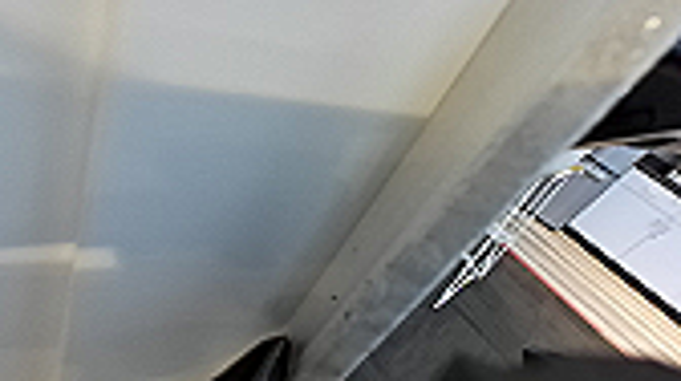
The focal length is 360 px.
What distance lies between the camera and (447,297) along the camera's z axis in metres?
1.804

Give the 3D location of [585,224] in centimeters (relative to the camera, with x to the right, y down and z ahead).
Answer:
(210.3, 20.5, 304.2)

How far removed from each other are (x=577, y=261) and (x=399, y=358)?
2.137 meters

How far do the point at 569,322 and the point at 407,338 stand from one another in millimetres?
1204

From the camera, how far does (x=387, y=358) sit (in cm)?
137.6

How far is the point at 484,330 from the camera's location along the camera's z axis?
1727 mm

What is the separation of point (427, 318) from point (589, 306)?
55.73 inches

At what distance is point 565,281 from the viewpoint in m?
2.440

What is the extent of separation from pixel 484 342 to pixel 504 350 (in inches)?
4.26

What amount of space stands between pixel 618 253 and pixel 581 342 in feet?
4.337

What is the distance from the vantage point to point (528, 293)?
7.021 feet

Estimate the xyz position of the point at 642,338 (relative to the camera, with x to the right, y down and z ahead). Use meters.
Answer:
(1.950, 0.878, 2.294)

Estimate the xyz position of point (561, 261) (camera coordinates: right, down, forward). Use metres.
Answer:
(1.667, 0.450, 2.674)

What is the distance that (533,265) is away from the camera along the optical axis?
96.17 inches

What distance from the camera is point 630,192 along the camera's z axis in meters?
2.838

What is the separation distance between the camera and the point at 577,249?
2.981 metres

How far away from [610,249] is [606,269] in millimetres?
171

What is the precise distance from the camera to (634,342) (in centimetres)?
221.3
